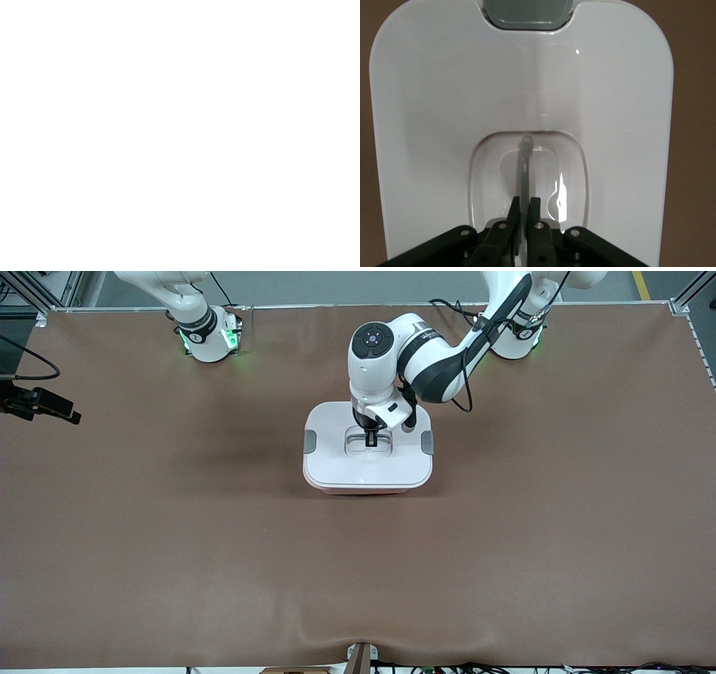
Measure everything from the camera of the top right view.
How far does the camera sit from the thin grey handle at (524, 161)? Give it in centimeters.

It's roughly 18.3 centimeters from the lens.

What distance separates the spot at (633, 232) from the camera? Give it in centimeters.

It's about 20.7 centimeters away.

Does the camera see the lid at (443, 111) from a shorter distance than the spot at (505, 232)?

no

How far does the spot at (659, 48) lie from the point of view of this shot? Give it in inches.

It's 6.9 inches away.

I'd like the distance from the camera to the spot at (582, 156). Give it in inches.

Estimated at 7.7 inches.

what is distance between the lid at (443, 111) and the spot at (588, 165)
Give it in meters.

approx 0.136 meters

